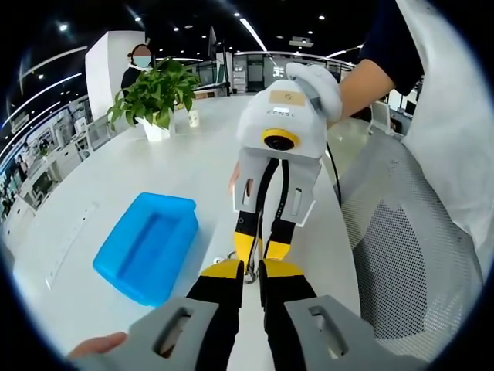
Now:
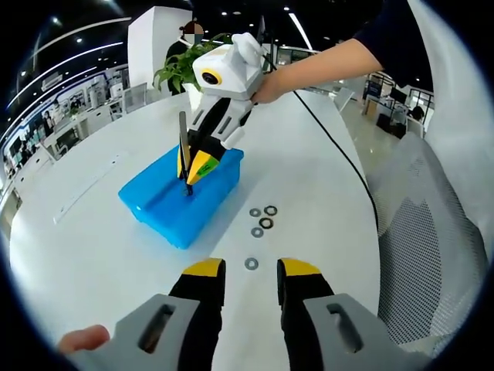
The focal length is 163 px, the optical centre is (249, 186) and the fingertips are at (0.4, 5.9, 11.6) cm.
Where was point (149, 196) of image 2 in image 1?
[120, 260]
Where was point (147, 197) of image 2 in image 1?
[119, 262]
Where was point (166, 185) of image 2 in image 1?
[134, 244]
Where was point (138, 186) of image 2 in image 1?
[109, 251]
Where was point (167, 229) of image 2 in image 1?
[140, 292]
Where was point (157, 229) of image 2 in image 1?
[131, 295]
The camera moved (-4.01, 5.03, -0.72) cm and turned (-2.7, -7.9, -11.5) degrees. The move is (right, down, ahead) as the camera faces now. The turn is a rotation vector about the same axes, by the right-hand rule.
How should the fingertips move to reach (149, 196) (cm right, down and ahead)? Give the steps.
Match in image 1: (120, 260)
Lens distortion: too large to triangulate
Estimated depth ≈ 22.6 cm
Right of the camera ≈ -16.1 cm
Down from the camera ≈ 1.6 cm
From the fingertips = (right, down, depth) − fingertips = (-16.1, 1.6, 22.6) − (0.4, 5.9, 11.6) = (-16.5, -4.3, 11.0) cm
If I closed now, would that point be between the fingertips? no
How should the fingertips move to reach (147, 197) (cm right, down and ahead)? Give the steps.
Match in image 1: (119, 262)
Lens distortion: too large to triangulate
Estimated depth ≈ 22.2 cm
Right of the camera ≈ -16.2 cm
Down from the camera ≈ 1.7 cm
From the fingertips = (right, down, depth) − fingertips = (-16.2, 1.7, 22.2) − (0.4, 5.9, 11.6) = (-16.6, -4.2, 10.6) cm
If I closed now, would that point be between the fingertips? no
